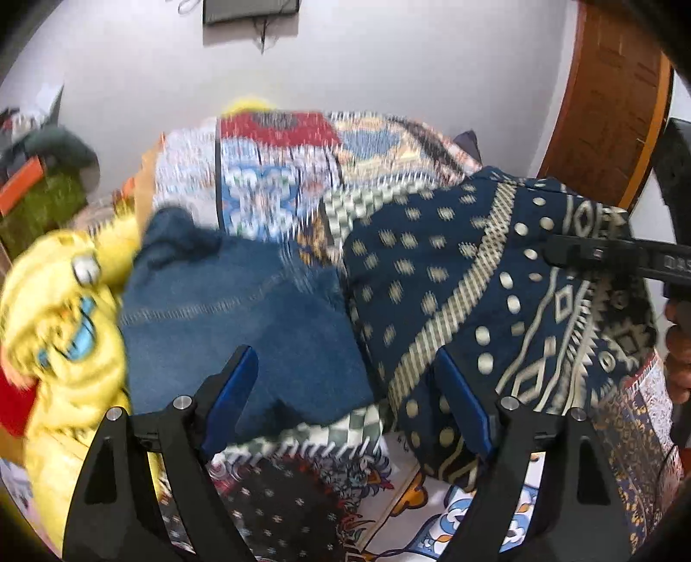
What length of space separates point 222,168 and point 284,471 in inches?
14.52

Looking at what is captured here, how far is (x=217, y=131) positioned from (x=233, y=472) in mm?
475

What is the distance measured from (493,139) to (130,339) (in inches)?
77.26

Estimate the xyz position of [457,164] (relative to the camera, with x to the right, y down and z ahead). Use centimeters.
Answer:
(24.1, -24.7, 50.0)

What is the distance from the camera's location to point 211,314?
0.243 m

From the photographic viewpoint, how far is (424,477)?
13.4 centimetres

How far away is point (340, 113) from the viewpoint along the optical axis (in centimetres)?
55.2

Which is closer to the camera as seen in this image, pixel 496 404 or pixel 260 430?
pixel 496 404

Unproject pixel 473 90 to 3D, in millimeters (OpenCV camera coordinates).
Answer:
(735, -1077, 1105)

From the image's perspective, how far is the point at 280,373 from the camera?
18.1 cm

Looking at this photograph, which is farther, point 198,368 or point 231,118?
point 231,118

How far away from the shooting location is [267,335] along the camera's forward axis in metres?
0.213

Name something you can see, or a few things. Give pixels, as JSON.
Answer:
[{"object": "yellow cartoon-print garment", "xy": [65, 311]}, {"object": "wooden door", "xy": [605, 100]}]

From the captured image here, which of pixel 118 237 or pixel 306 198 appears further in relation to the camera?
pixel 306 198

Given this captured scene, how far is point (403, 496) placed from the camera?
0.125m

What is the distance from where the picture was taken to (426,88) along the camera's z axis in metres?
1.071

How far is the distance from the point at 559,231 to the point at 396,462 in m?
0.189

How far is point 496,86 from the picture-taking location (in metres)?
1.090
